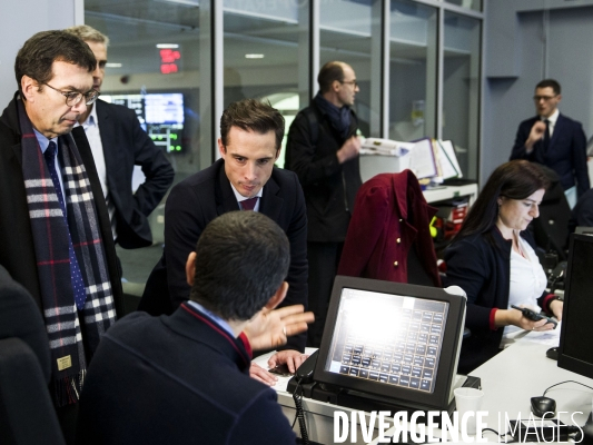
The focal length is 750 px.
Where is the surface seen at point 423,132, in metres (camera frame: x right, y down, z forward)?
(1.13, -0.80, 6.74)

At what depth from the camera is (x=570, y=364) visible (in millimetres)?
2023

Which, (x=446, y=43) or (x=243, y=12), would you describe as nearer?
(x=243, y=12)

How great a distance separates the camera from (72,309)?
2014 mm

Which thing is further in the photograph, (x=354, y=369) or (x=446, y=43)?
(x=446, y=43)

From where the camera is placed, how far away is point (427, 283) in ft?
10.3

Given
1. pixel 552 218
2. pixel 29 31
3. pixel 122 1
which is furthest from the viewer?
pixel 552 218

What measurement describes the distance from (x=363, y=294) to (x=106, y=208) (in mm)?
803

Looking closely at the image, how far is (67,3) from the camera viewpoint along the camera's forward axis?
3.22 m

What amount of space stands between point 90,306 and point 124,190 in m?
0.92

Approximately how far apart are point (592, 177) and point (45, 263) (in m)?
6.45

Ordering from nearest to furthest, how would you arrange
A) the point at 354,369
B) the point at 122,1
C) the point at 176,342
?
the point at 176,342 → the point at 354,369 → the point at 122,1

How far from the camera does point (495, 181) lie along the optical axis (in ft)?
9.49

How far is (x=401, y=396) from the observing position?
1.88m

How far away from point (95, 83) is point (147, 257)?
134 cm

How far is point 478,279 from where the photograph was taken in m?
2.80

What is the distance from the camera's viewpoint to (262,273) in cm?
139

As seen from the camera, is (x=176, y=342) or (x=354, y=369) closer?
(x=176, y=342)

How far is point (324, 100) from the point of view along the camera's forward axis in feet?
14.1

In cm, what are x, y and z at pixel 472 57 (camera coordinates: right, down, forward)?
(176, -166, 756)

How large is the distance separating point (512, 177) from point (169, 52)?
2.05 m

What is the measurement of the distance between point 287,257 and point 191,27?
3.02m

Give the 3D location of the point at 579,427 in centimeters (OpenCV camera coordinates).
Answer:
(69, 50, 184)
